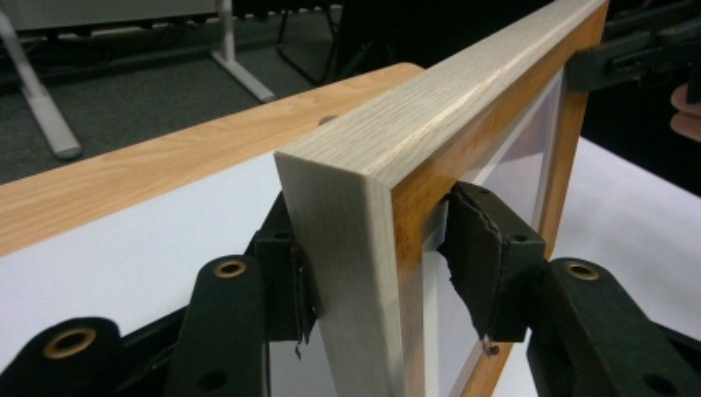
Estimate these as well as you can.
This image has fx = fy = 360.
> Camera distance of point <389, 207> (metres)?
Somewhere near 0.068 m.
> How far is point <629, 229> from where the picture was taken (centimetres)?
That's 36.0 cm.
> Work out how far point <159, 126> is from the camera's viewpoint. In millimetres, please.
Estimated at 1314 mm.
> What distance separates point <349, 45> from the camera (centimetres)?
It's 147.4 cm away.
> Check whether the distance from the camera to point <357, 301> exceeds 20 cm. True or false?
false
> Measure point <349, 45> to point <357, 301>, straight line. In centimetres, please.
roughly 153.9 cm
